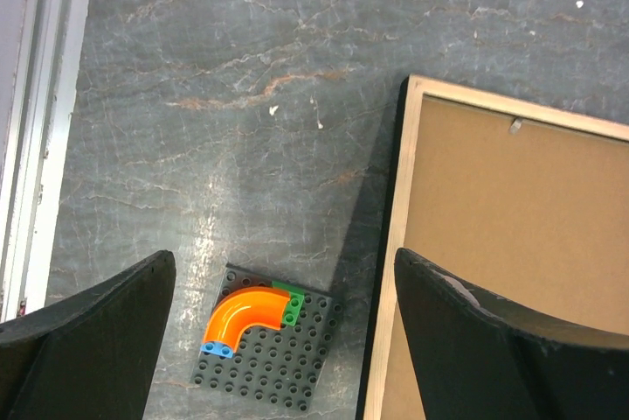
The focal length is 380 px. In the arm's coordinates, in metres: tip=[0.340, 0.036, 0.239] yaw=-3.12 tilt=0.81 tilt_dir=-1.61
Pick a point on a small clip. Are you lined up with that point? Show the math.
Small clip: pixel (514, 125)
Spot straight below the gripper: (270, 213)
Error right in the image ≈ 0.243 m
Error up in the image ≈ 0.085 m
Image right, in the arm's axes = (cos(yaw), sin(yaw)) = (cos(-3.12), sin(-3.12)) = (-1.000, -0.022)
Image up, in the arm's axes = (-sin(yaw), cos(yaw)) = (0.022, -1.000)
Move = error right × image right + error up × image up = 0.243 × (-1.000, -0.022) + 0.085 × (0.022, -1.000) = (-0.241, -0.090) m
New position = tip + move = (0.340, 0.036) + (-0.241, -0.090) = (0.099, -0.054) m
Distance to move = √((-0.241)² + (-0.090)²) = 0.257 m
Lined up (within 0.02 m)? 0.257 ≥ 0.02, so no
